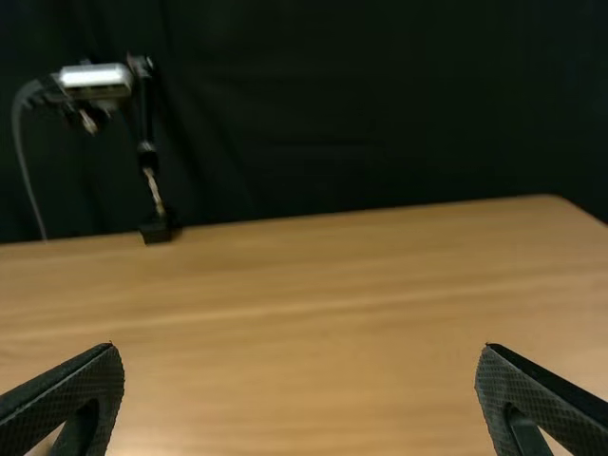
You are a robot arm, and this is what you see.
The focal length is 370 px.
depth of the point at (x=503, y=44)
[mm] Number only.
596

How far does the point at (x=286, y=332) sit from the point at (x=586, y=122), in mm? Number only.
646

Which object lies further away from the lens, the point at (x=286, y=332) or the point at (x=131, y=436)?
point at (x=286, y=332)

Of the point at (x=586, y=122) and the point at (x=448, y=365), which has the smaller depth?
point at (x=448, y=365)

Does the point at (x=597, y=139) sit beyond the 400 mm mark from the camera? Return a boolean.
True

